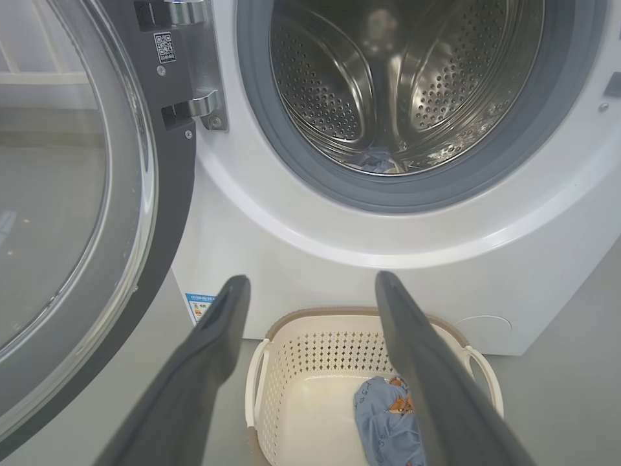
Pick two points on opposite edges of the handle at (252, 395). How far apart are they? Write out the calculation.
True span ≈ 9.2 cm
Edges: (248, 426), (260, 343)
Span in pixels = √((260 − 248)² + (426 − 343)²) = 84 px
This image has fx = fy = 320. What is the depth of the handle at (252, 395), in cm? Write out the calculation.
Distance = focal length × true span ÷ span in pixels = 320 × 9.2 ÷ 84 = 35.0 cm
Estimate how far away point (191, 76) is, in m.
0.276
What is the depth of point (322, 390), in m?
0.506
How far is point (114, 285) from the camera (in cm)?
17.6
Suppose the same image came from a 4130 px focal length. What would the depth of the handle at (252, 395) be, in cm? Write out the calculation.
Distance = focal length × true span ÷ span in pixels = 4130 × 9.2 ÷ 84 = 452.3 cm
